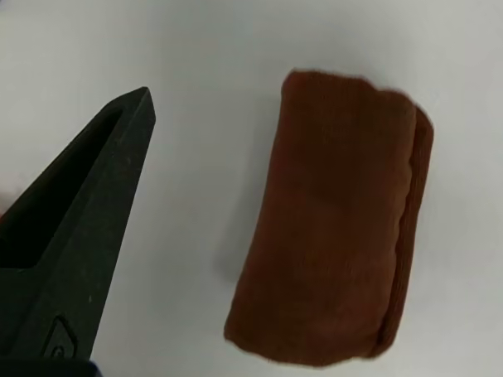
**What is the maximum extent of the towel, in meters?**
Best guess, 0.13 m.

**What would you say the width of the towel is, in meters?**
0.07 m

